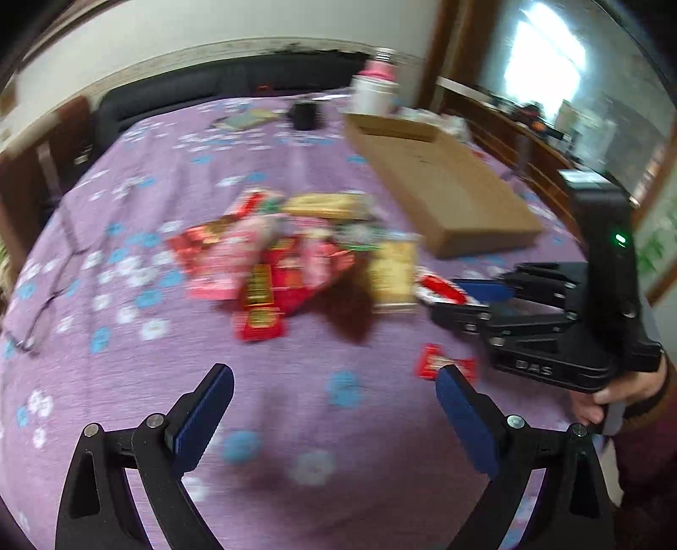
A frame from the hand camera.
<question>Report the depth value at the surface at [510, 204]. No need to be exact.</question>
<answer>0.32 metres</answer>
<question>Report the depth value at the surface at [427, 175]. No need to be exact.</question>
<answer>0.34 metres</answer>
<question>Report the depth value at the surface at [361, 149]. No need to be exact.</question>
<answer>0.34 metres</answer>
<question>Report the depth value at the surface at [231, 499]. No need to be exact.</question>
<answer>0.10 metres</answer>
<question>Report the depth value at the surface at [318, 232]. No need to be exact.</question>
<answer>0.22 metres</answer>
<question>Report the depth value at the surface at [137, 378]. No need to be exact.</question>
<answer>0.13 metres</answer>
